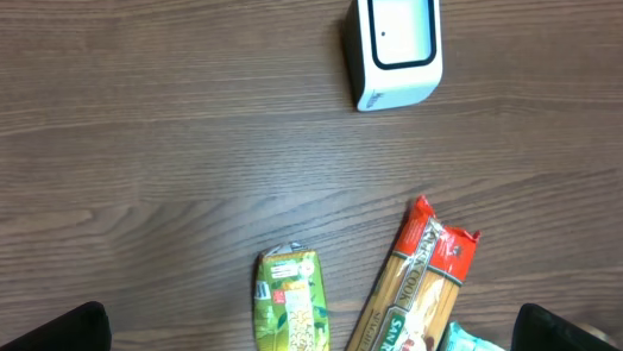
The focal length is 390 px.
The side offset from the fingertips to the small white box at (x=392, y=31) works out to 9 cm to the right.
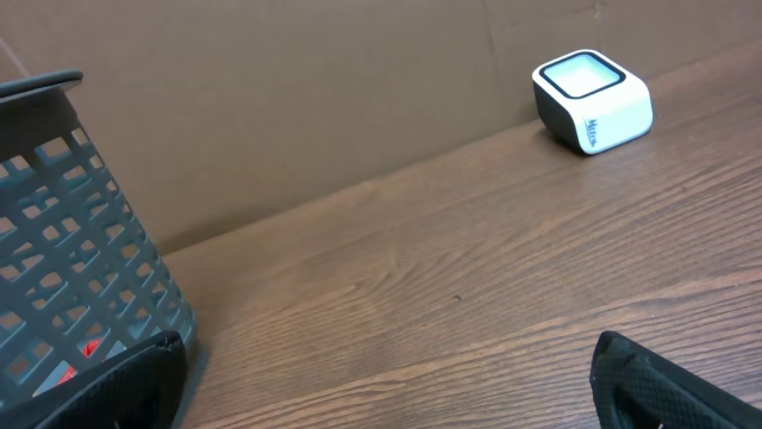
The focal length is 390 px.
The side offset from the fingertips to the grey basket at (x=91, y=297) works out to 20 cm to the left.
